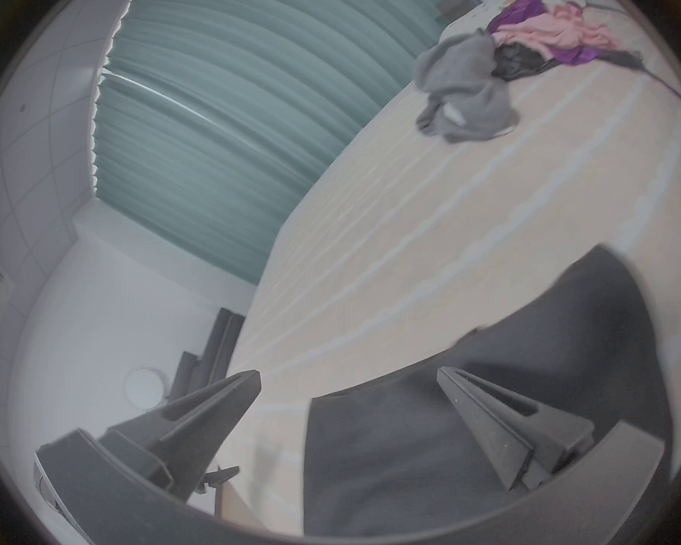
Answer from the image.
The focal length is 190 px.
Check the photo: how much farther is pixel [345, 129] than pixel [367, 244]?
[A] 88.7 centimeters
[B] 239.2 centimeters
[C] 145.6 centimeters
[D] 54.0 centimeters
A
Check the photo: how much farther is pixel [303, 153] than pixel [409, 236]?
[A] 174.5 centimeters
[B] 109.4 centimeters
B
Check the photo: how much farther is pixel [380, 323] than pixel [344, 452]?
[A] 12.9 centimeters
[B] 6.9 centimeters
B
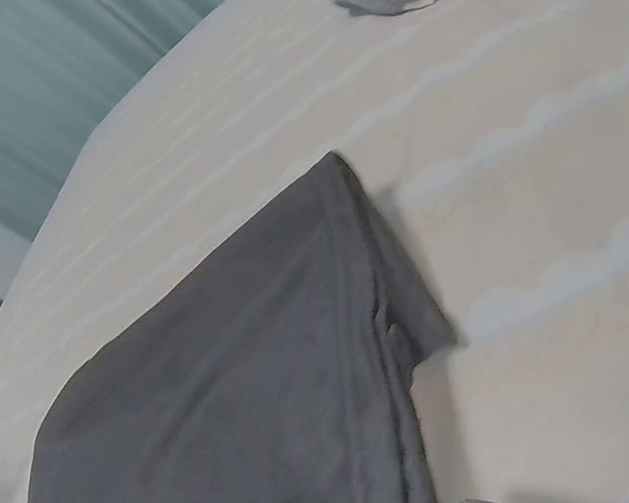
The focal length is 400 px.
Check the photo: how much farther is pixel [253, 14] than pixel [39, 400]?
[A] 31.2 centimeters
[B] 19.5 centimeters
A
Check the photo: how much farther is pixel [195, 67] than pixel [515, 482]?
[A] 254.5 centimeters
[B] 60.7 centimeters
[C] 124.3 centimeters
B
Check the photo: how much farther is pixel [175, 251] than pixel [383, 457]?
[A] 51.1 centimeters
[B] 32.5 centimeters
[C] 20.6 centimeters
C
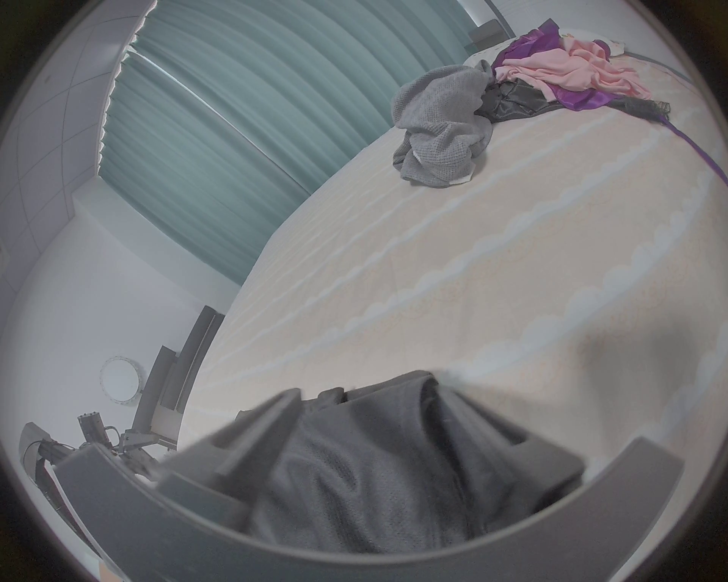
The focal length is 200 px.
Check the photo: how much farther is pixel [305, 275] than pixel [389, 222]?
[A] 21.2 centimeters
[B] 10.0 centimeters
[C] 4.7 centimeters
[D] 44.9 centimeters
B
Check the photo: how much farther is pixel [220, 277] than pixel [487, 279]?
[A] 200.2 centimeters
[B] 126.3 centimeters
A
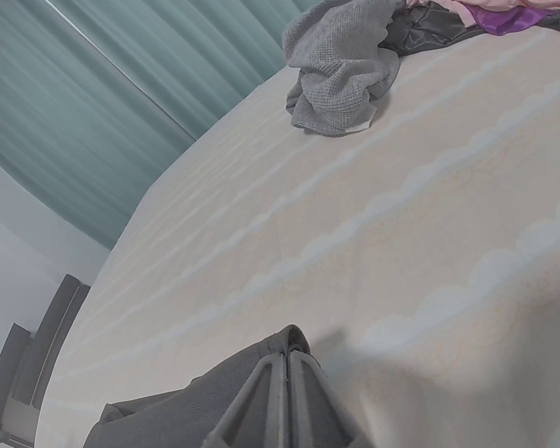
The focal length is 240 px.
Check the photo: how much farther is pixel [214, 340] than pixel [476, 384]?
[A] 16.1 centimeters
[B] 11.0 centimeters
B
Check the photo: how much farther is pixel [254, 50] than pixel [403, 216]?
[A] 56.9 centimeters
[B] 104.5 centimeters
B
